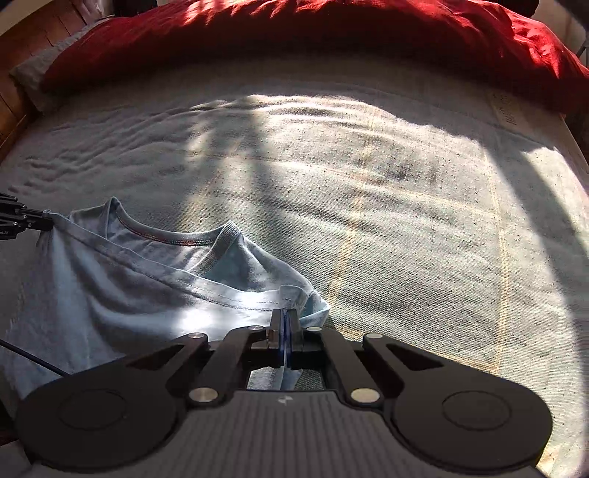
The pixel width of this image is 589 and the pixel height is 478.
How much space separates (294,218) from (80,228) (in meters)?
0.242

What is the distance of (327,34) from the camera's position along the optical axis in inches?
15.33

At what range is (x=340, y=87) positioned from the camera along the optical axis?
353mm

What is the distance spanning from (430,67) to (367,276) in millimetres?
456

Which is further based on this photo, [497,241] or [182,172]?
[182,172]

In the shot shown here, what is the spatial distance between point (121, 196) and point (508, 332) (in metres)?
0.439

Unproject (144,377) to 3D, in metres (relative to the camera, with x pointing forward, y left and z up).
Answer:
(0.061, 0.037, -0.033)

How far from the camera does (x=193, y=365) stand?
77 millimetres

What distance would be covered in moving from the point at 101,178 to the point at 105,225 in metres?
0.113

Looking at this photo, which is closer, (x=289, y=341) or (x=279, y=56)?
(x=289, y=341)

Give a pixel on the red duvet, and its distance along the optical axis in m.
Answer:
[313,40], 0.409 m

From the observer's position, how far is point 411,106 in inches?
12.55

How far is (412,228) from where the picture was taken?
229 mm

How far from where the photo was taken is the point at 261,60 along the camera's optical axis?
17.56 inches

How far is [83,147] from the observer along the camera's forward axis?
0.423 metres

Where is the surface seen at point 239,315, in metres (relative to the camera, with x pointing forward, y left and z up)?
(0.177, 0.030, -0.042)

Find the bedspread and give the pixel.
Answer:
(387, 191)

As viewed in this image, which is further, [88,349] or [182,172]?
[182,172]

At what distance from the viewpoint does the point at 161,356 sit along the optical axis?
7.8 cm
